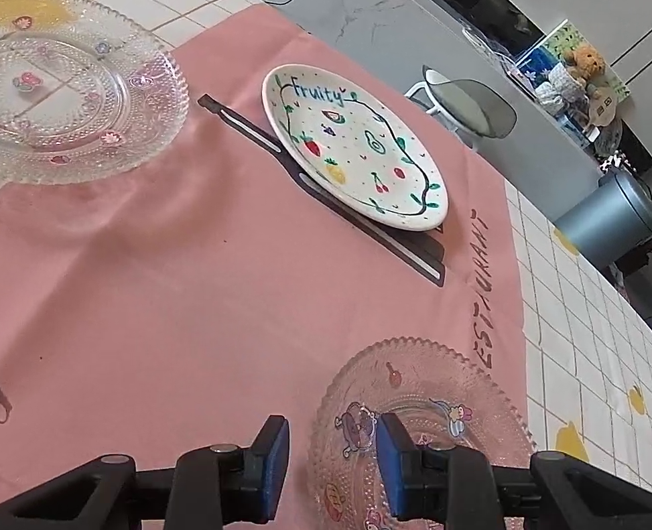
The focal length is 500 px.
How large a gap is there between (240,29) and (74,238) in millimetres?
237

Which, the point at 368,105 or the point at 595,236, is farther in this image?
the point at 595,236

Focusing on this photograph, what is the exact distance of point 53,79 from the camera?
202 millimetres

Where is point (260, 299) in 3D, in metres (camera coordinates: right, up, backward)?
(-0.027, -0.014, -0.202)

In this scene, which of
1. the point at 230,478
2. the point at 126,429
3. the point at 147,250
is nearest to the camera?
the point at 230,478

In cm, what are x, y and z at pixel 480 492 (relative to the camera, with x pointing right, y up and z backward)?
(2.7, -4.0, -7.8)

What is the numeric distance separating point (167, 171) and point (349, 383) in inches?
4.77

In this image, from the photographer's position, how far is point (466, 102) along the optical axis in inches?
47.85

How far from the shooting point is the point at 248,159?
250mm

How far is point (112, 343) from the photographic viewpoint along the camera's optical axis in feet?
0.503

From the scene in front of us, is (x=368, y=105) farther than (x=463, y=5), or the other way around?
(x=463, y=5)

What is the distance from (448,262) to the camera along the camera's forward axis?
0.308m

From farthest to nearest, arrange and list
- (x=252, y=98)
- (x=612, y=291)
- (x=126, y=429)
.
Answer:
(x=612, y=291)
(x=252, y=98)
(x=126, y=429)

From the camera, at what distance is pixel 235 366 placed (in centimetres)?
17.7

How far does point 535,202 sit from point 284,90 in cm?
155.6

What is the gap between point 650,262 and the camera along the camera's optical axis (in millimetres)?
1979

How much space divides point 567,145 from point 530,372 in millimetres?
1454

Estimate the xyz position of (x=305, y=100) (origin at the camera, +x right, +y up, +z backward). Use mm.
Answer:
(-14, 107, -312)

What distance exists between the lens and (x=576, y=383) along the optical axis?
32.8 centimetres

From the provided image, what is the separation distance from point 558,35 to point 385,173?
155.4cm

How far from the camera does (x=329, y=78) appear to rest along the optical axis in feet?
1.121

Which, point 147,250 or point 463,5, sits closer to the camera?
point 147,250

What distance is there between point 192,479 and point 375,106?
1.062 ft
